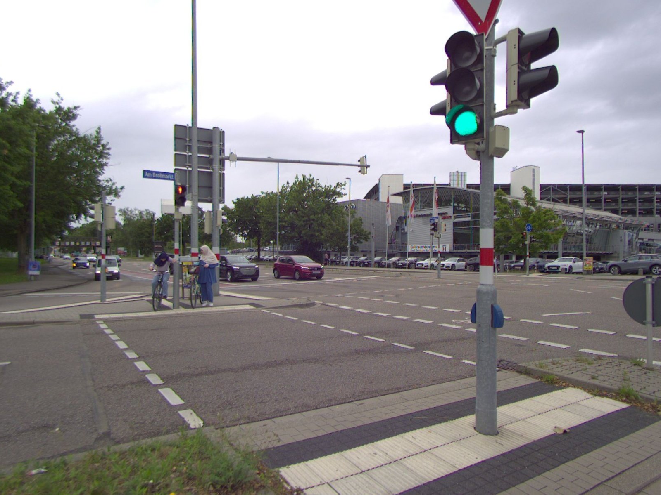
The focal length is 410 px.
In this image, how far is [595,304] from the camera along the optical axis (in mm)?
11455

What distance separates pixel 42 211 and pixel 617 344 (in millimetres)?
40493

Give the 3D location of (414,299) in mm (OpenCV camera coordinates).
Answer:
(2574, 1532, 12646)

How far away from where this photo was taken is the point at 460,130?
329cm

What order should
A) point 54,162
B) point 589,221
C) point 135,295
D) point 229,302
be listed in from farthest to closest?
1. point 589,221
2. point 54,162
3. point 135,295
4. point 229,302

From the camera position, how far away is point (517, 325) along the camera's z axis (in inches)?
335

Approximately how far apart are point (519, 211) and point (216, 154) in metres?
27.6

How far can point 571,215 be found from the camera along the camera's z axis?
56168 mm

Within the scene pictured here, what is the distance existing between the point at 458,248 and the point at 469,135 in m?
58.8

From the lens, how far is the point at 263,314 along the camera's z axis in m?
9.27

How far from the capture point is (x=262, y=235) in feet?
218

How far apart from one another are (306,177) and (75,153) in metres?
32.7

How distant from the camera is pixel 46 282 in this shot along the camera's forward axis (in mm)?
20824

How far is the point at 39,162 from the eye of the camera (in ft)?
99.7

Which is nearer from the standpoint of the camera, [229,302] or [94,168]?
[229,302]

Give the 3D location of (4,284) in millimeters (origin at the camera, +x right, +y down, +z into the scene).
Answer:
(-15899, 1756, 19145)

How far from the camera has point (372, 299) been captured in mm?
12420

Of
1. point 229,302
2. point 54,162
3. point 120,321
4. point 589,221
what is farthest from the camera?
point 589,221

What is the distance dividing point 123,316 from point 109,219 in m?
5.94

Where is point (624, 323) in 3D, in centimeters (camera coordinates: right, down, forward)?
(600, 149, 857)

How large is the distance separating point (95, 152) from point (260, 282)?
22243mm

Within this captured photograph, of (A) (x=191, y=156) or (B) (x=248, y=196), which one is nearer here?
(A) (x=191, y=156)

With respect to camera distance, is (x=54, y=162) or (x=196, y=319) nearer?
(x=196, y=319)
